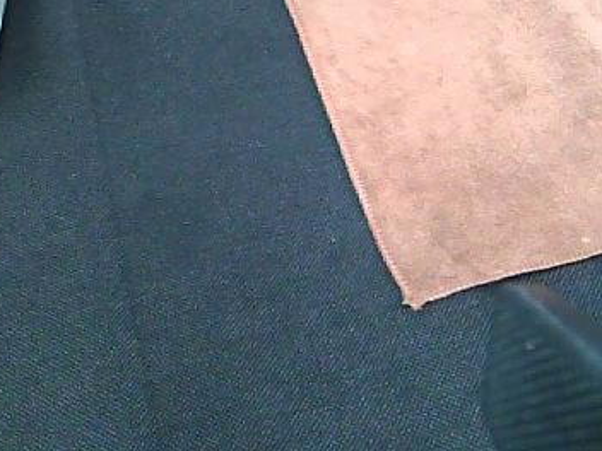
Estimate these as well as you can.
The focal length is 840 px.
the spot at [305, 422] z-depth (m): 0.364
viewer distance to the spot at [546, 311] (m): 0.113
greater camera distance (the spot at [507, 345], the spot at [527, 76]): spot at [527, 76]
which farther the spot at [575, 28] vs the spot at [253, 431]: spot at [575, 28]
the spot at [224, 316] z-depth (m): 0.389
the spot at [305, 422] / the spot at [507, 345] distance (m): 0.255
